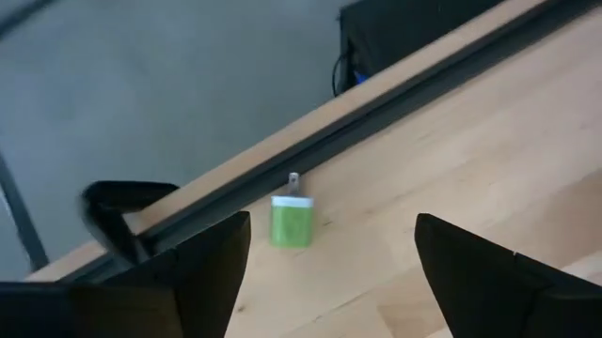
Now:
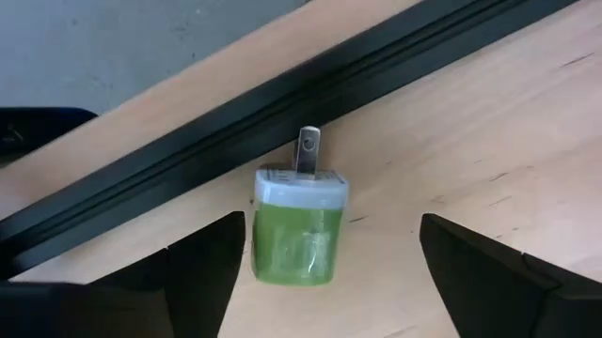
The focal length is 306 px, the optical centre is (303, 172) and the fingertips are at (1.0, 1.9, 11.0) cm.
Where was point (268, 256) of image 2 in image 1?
[278, 234]
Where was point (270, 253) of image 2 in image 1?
[279, 233]
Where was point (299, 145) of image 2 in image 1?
[289, 182]
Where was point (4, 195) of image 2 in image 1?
[140, 223]
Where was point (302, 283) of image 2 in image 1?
[293, 246]
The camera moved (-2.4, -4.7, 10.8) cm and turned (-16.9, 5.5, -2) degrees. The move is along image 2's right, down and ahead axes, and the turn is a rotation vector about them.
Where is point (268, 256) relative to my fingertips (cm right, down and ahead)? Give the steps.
In image 1: (278, 234)
Lens distortion: small
Corrected for the turn = (278, 234) rotated by (16.9, -5.5, 2) degrees = (248, 142)
Disparity in y = 142 - 256 = -114 px
Pixels from centre = 142 - 172 = -30 px
Depth = (focal length * move down - pixels from centre * move ahead) / disparity = (306 * (-4.7) - (-30) * 10.8) / (-114) = (-1438.2 - (-324)) / (-114) = -1114.2 / (-114) = 9.8 cm
Right of the camera = (x - centre x) * depth / focal length = (268 - 303) * 9.8 / 306 = -1.1 cm
Down from the camera = (y - centre y) * depth / focal length = (256 - 172) * 9.8 / 306 = 2.7 cm
Offset = (right, down, depth) - fingertips = (-1.1, 2.7, 9.8) - (1.0, 1.9, 11.0) = (-2.1, 0.8, -1.2) cm
Would the fingertips close on that exact spot? maybe
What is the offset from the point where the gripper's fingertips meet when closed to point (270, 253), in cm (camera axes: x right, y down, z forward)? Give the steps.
In image 1: (279, 233)
Lens distortion: small
Corrected for the turn = (279, 233) rotated by (16.9, -5.5, 2) degrees = (249, 141)
Disparity in y = 141 - 253 = -112 px
Pixels from centre = 141 - 172 = -31 px
Depth = (focal length * move down - pixels from centre * move ahead) / disparity = (306 * (-4.7) - (-31) * 10.8) / (-112) = (-1438.2 - (-334.8)) / (-112) = -1103.4 / (-112) = 9.9 cm
Right of the camera = (x - centre x) * depth / focal length = (270 - 303) * 9.9 / 306 = -1.1 cm
Down from the camera = (y - centre y) * depth / focal length = (253 - 172) * 9.9 / 306 = 2.6 cm
Offset = (right, down, depth) - fingertips = (-1.1, 2.6, 9.9) - (1.0, 1.9, 11.0) = (-2.1, 0.7, -1.1) cm
Would the fingertips close on that exact spot? maybe
